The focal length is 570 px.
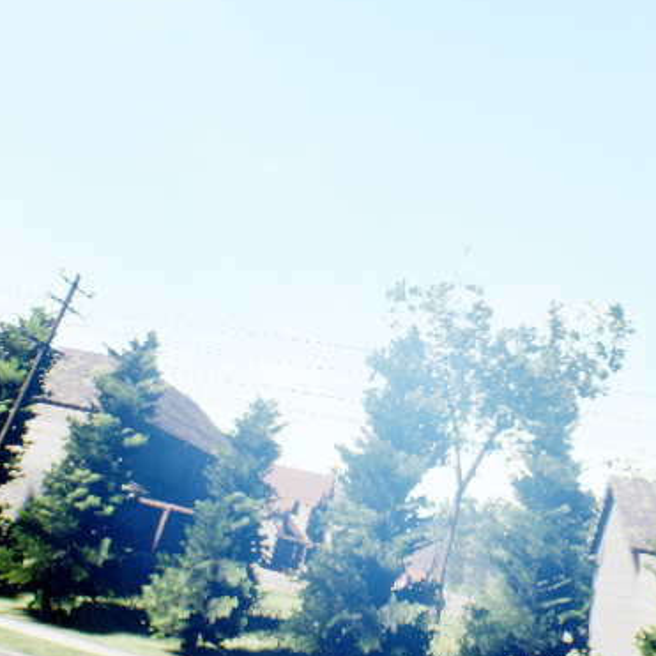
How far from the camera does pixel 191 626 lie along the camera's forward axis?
18943mm

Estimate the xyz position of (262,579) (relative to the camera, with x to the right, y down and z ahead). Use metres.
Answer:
(-3.85, 15.75, 35.54)

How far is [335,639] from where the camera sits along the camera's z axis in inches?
745

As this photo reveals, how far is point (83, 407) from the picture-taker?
103 ft

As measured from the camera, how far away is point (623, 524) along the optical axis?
2697 centimetres

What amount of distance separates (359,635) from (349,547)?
8.38 ft

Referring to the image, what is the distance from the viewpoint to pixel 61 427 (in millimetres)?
31554

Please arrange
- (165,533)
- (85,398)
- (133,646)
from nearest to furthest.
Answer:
(133,646), (85,398), (165,533)

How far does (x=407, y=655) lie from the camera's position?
17333mm

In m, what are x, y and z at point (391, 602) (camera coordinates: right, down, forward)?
(2.04, 8.45, 17.01)

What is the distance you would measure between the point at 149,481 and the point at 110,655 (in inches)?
582

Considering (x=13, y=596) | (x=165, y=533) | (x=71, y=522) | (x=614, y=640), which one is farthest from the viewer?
(x=165, y=533)

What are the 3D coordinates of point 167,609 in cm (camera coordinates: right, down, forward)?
(-522, 943, 1936)

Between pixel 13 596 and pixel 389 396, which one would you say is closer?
pixel 389 396

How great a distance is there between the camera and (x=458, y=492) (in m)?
37.6

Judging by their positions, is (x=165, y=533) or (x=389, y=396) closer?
(x=389, y=396)

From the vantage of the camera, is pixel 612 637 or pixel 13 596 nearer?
pixel 13 596

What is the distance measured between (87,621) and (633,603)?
23627 millimetres

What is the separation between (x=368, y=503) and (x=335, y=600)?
3456mm

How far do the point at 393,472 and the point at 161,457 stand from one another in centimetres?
1862

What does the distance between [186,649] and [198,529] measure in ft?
13.3

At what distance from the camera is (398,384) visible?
21020mm

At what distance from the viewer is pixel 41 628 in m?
18.8
